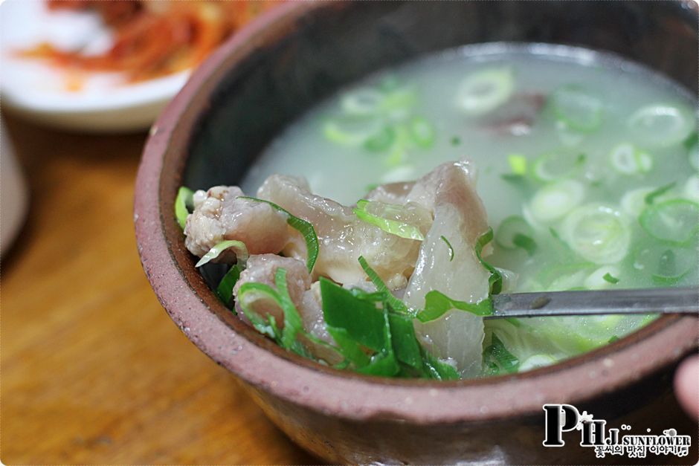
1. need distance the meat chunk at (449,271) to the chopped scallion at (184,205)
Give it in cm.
7.8 cm
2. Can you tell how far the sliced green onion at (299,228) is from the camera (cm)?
29.3 cm
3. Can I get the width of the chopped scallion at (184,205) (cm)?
0.5 cm
